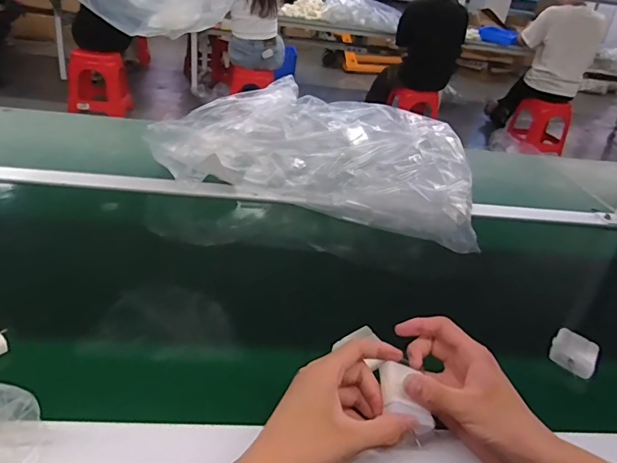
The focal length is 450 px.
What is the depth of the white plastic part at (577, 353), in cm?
51.1
